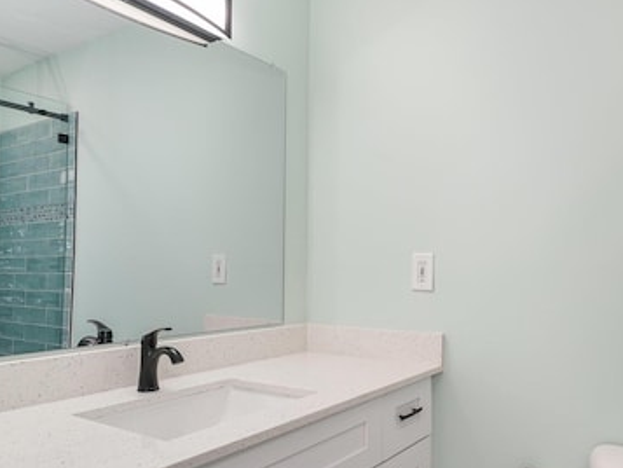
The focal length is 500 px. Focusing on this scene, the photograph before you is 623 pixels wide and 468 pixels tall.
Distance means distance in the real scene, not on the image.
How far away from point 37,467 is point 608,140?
1.46 m

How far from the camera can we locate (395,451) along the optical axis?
1.38 m

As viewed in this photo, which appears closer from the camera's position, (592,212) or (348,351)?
(592,212)

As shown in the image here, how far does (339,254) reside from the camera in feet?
6.13

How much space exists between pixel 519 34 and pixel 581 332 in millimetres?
903

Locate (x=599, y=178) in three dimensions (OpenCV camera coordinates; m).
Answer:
(0.80, -0.15, 1.30)

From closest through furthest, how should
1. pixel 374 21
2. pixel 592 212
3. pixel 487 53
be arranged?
pixel 592 212 < pixel 487 53 < pixel 374 21

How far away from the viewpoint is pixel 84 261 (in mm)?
1373

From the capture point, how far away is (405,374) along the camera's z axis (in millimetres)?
1432

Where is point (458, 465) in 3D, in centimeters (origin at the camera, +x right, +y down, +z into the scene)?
(47, 74, 151)

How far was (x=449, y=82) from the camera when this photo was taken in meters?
1.62

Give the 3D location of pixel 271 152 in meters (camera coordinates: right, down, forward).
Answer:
(-0.13, -0.29, 1.90)

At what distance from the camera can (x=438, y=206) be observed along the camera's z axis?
161cm

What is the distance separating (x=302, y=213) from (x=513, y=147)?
84 cm

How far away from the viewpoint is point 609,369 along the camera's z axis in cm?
125

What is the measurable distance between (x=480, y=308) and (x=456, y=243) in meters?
0.22

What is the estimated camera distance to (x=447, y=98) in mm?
1621

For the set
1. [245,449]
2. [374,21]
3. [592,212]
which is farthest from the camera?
[374,21]

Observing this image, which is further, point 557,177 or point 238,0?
point 238,0

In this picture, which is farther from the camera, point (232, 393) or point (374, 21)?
point (374, 21)

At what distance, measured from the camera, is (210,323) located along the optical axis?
1.64 m

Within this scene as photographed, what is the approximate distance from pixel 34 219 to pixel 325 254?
0.94 m

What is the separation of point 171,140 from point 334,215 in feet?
2.00
